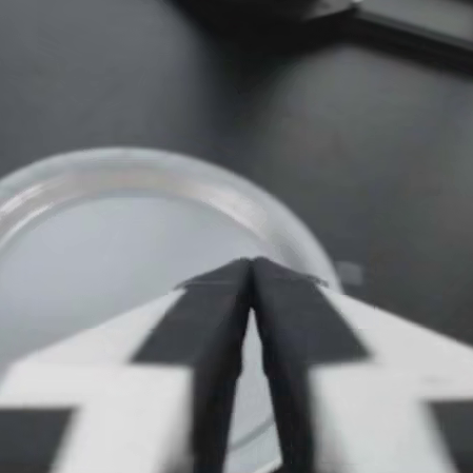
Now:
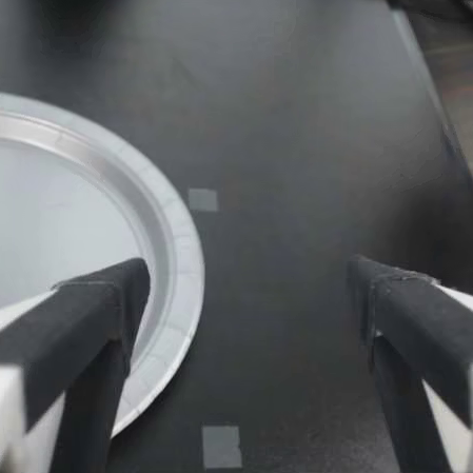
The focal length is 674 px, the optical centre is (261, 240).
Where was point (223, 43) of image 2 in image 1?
[378, 125]
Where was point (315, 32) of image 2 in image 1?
[461, 120]
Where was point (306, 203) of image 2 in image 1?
[442, 285]
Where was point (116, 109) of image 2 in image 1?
[281, 178]
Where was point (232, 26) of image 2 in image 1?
[386, 109]
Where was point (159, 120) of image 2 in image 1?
[317, 193]
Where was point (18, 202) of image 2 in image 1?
[198, 255]
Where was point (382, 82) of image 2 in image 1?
out of view
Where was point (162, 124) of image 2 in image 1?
[320, 197]
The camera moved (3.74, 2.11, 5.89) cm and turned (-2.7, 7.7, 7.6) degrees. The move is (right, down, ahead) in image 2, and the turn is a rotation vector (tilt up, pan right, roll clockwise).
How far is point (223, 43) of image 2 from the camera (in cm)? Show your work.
Match in image 1: (378, 125)
Lens distortion: small
Without the rotation = (378, 125) rotated by (2.7, -7.7, -7.6) degrees = (269, 85)
Shift in x = 269 - 223 = 46 px
Pixels from centre = 269 - 261 = 8 px
Depth = (focal length × move right - pixels from centre × move ahead) / shift = (674 × 3.74 - 8 × 5.89) / 46 = (2520.76 - 47.12) / 46 = 2473.64 / 46 = 53.8 cm
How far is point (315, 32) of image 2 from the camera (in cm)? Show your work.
Match in image 1: (461, 120)
Lens distortion: small
Without the rotation = (461, 120) rotated by (2.7, -7.7, -7.6) degrees = (348, 72)
Shift in y = 72 - 32 = 40 px
Pixels from centre = 72 - 240 = -168 px
Depth = (focal length × move down - pixels from centre × move ahead) / shift = (674 × 2.11 - (-168) × 5.89) / 40 = (1422.14 - (-989.52)) / 40 = 2411.66 / 40 = 60.3 cm
